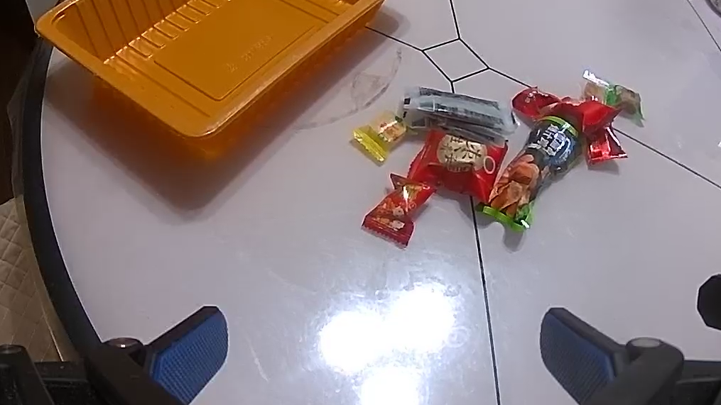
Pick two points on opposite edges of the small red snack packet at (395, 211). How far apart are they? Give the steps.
Physical span ≈ 4.2 cm
Opposite edges: (383, 235), (411, 181)
Apparent span = √((411 - 383)² + (235 - 181)²) = 61 px
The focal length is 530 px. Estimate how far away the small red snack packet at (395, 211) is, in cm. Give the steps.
Depth = focal length × physical span / apparent span = 530 × 4.2 / 61 = 36.5 cm
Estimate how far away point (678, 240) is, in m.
0.39
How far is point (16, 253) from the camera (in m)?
0.63
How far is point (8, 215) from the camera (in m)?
0.66
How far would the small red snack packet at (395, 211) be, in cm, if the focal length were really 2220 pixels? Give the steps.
Depth = focal length × physical span / apparent span = 2220 × 4.2 / 61 = 152.9 cm
